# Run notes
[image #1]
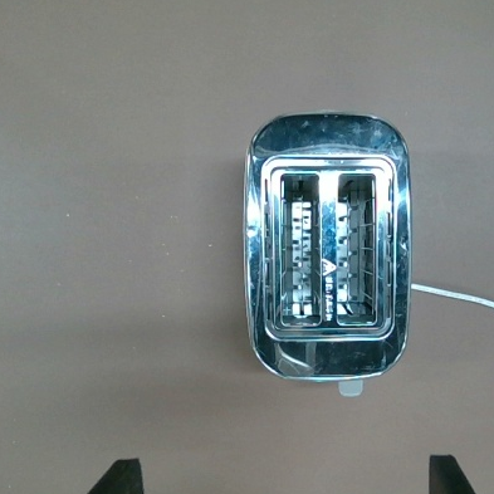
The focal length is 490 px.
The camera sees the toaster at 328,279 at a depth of 45.1 cm.
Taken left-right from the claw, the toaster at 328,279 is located 2.3 cm right.
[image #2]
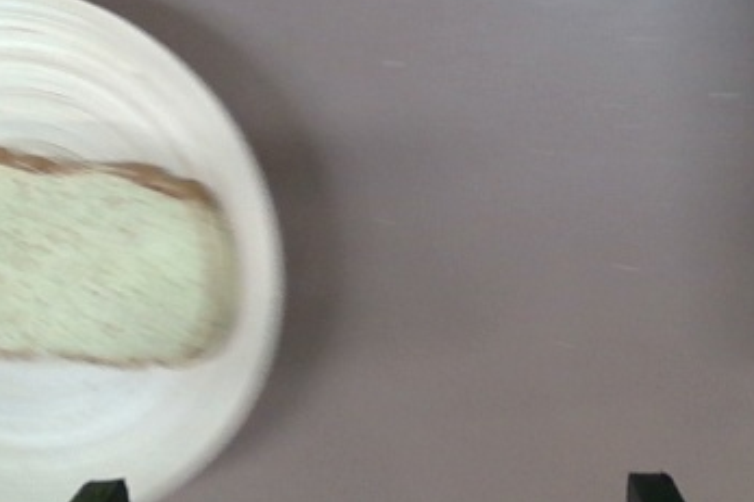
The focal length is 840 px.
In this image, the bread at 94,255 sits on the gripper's left.
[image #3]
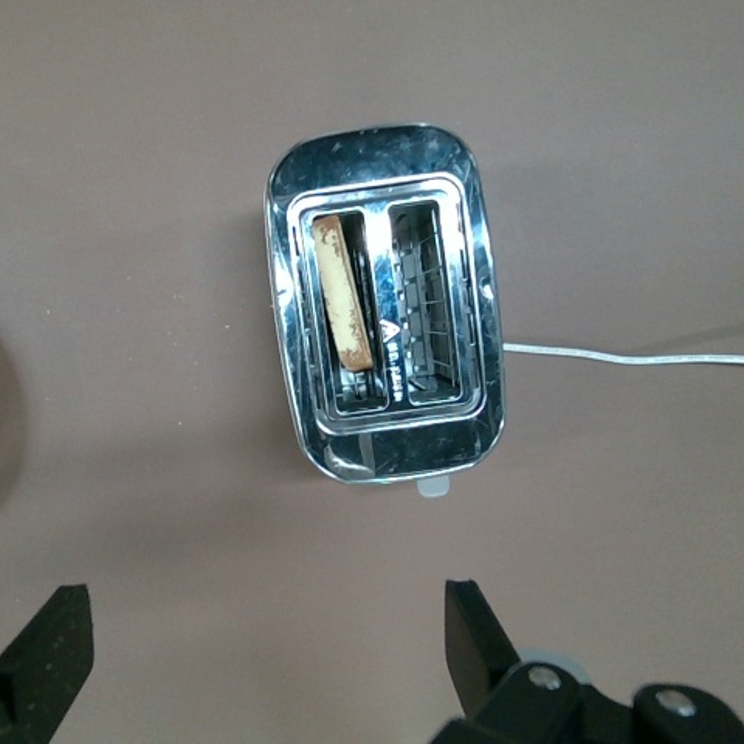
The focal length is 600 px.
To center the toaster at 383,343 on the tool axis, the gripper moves 6.5 cm right and 5.2 cm up.
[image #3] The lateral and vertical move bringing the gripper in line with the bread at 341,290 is 3.4 cm right and 8.7 cm up.
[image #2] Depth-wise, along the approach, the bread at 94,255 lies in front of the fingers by 29.9 cm.
